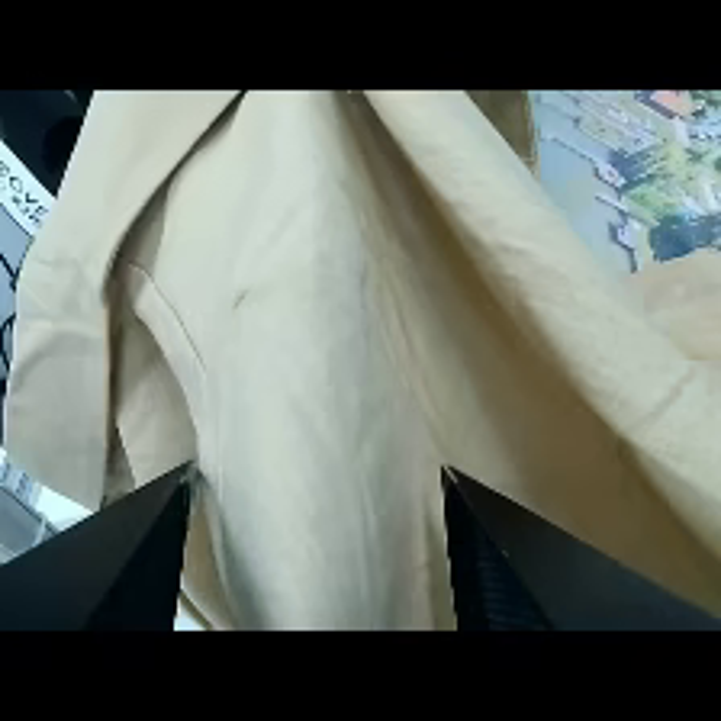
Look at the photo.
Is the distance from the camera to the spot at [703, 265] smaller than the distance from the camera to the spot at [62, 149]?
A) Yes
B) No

A)

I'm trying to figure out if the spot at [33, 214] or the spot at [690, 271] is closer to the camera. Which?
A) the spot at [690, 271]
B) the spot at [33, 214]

A)

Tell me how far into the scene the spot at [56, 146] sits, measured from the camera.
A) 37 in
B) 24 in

B)

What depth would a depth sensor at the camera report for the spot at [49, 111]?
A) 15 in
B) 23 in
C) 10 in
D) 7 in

B)

